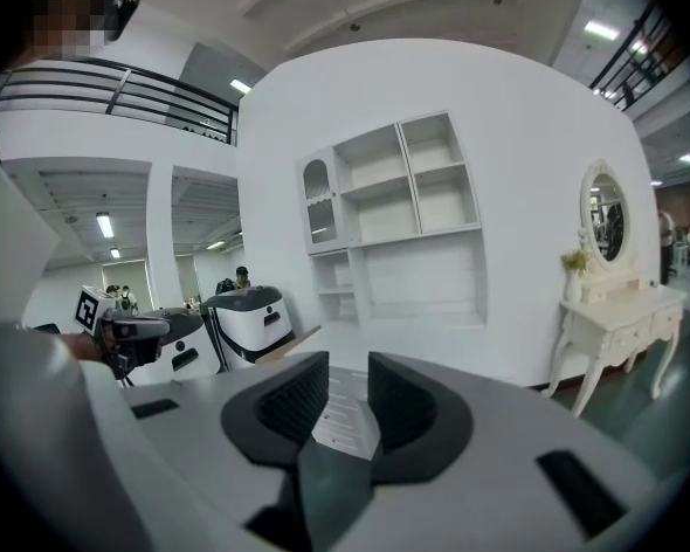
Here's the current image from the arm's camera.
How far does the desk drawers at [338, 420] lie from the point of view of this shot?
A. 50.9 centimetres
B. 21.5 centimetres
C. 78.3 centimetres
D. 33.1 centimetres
C.
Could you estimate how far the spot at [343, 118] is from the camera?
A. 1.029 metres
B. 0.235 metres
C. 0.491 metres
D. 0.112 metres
A.
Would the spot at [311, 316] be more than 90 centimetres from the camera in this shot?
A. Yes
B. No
A.
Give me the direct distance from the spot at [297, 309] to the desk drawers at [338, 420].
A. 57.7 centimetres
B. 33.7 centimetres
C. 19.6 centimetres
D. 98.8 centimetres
D.
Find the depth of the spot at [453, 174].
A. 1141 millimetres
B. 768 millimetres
B.
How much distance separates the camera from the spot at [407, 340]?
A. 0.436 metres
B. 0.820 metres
B.
